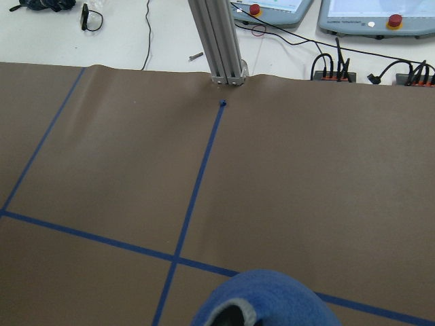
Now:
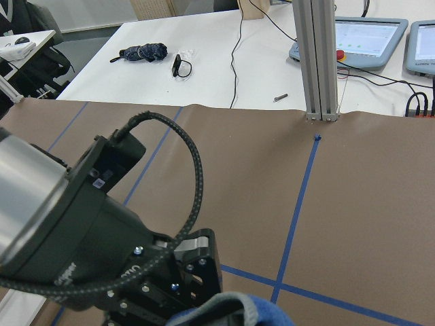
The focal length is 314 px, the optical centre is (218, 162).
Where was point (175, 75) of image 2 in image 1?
[83, 28]
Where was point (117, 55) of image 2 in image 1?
[18, 3]
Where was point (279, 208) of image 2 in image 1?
[180, 179]
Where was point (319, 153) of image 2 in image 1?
[224, 119]
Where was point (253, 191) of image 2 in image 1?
[156, 163]
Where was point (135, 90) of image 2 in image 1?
[39, 46]
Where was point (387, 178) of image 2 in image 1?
[285, 145]
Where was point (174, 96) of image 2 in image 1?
[83, 54]
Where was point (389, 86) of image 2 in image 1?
[301, 45]
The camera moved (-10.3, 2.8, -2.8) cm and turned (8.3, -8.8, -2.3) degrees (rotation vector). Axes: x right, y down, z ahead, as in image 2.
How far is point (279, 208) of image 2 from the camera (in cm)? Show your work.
Same point in image 1: (180, 179)
Lens distortion: small
Without the rotation = (180, 179) rotated by (-8.3, 8.8, 2.3) degrees = (227, 225)
Shift in x = 227 - 279 = -52 px
Pixels from centre = 227 - 218 = 9 px
Depth = (focal length * move right - pixels from centre * move ahead) / shift = (314 * (-10.3) - 9 * (-2.8)) / (-52) = (-3234.2 - (-25.2)) / (-52) = -3209 / (-52) = 61.7 cm
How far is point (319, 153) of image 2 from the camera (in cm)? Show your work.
Same point in image 1: (224, 119)
Lens distortion: small
Without the rotation = (224, 119) rotated by (-8.3, 8.8, 2.3) degrees = (273, 166)
Shift in x = 273 - 319 = -46 px
Pixels from centre = 273 - 218 = 55 px
Depth = (focal length * move right - pixels from centre * move ahead) / shift = (314 * (-10.3) - 55 * (-2.8)) / (-46) = (-3234.2 - (-154)) / (-46) = -3080.2 / (-46) = 67.0 cm
